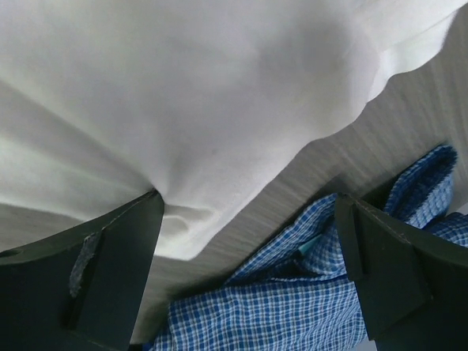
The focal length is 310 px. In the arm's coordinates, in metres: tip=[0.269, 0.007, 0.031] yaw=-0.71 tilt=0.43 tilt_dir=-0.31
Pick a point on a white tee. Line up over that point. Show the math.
White tee: pixel (183, 84)
Going straight down, the gripper lands at: (241, 185)
Error right in the picture ≈ -0.020 m
Error up in the picture ≈ 0.055 m
Picture right, in the arm's axes = (cos(yaw), sin(yaw)) = (cos(-0.71), sin(-0.71)) = (0.758, -0.652)
Picture up, in the arm's axes = (-sin(yaw), cos(yaw)) = (0.652, 0.758)
Move = error right * picture right + error up * picture up = -0.020 * (0.758, -0.652) + 0.055 * (0.652, 0.758) = (0.021, 0.055) m
Target = tip + move = (0.269, 0.007) + (0.021, 0.055) = (0.290, 0.062) m
Distance to move = sqrt(0.021^2 + 0.055^2) = 0.059 m
Lined up to begin with (within 0.02 m)? 0.059 >= 0.02, so no
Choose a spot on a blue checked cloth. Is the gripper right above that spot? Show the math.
Blue checked cloth: pixel (290, 299)
Going straight down, the gripper lands at: (241, 185)
Error right in the picture ≈ 0.026 m
Error up in the picture ≈ -0.101 m
Picture right, in the arm's axes = (cos(yaw), sin(yaw)) = (cos(-0.71), sin(-0.71)) = (0.758, -0.652)
Picture up, in the arm's axes = (-sin(yaw), cos(yaw)) = (0.652, 0.758)
Move = error right * picture right + error up * picture up = 0.026 * (0.758, -0.652) + (-0.101) * (0.652, 0.758) = (-0.046, -0.094) m
Target = tip + move = (0.269, 0.007) + (-0.046, -0.094) = (0.223, -0.087) m
Distance to move = sqrt((-0.046)^2 + (-0.094)^2) = 0.105 m
Lined up (within 0.02 m)? 0.105 >= 0.02, so no
